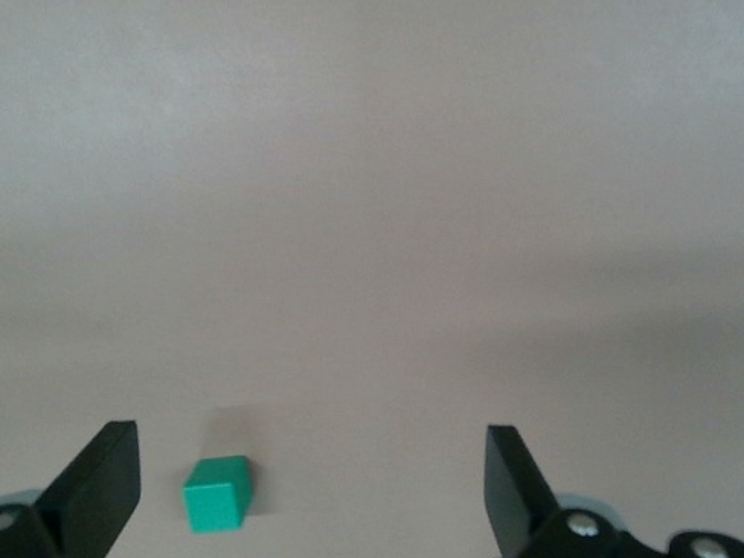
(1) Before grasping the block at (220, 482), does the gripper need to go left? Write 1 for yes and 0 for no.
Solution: 1
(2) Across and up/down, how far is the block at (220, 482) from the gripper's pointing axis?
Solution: 11.3 centimetres left / 22.1 centimetres down
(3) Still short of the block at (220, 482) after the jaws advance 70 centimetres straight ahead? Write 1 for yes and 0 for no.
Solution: 0
